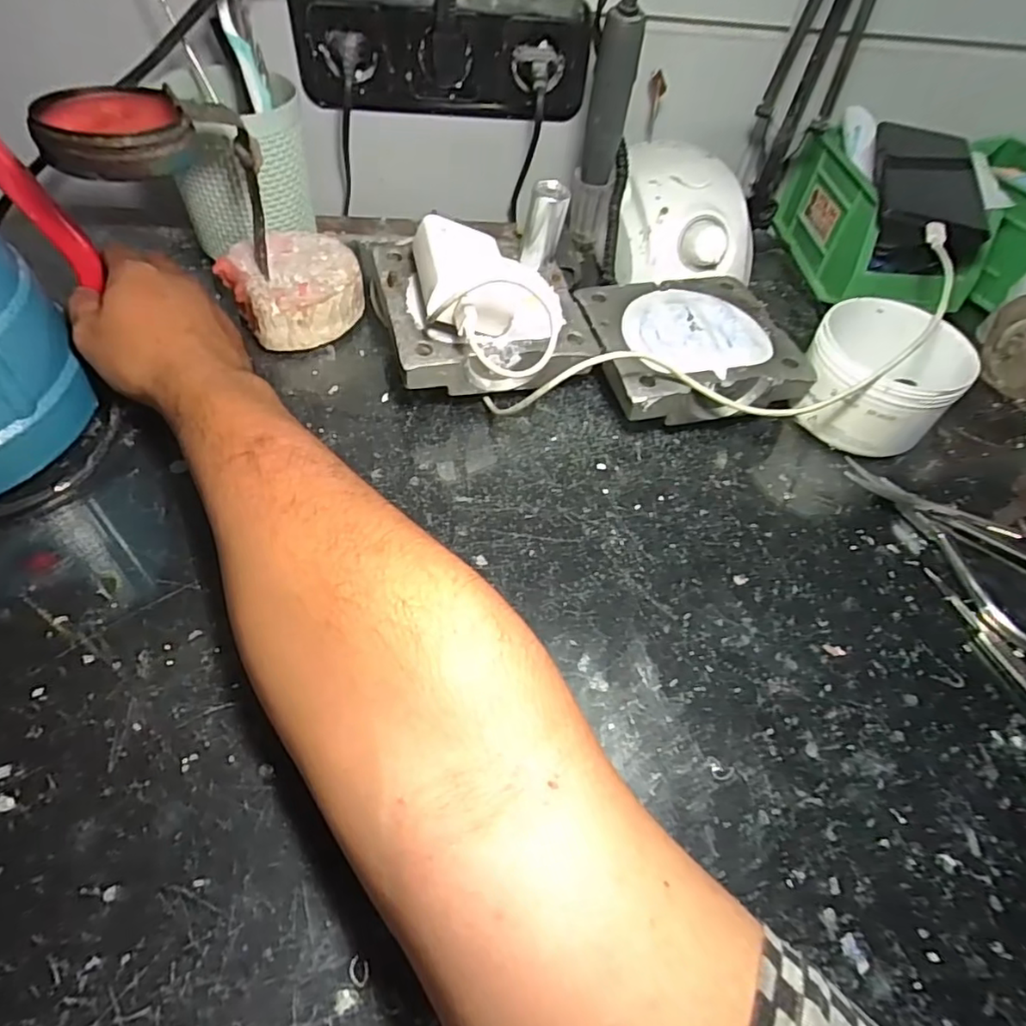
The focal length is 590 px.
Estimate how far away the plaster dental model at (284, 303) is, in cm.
42.2
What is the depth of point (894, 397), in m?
0.361
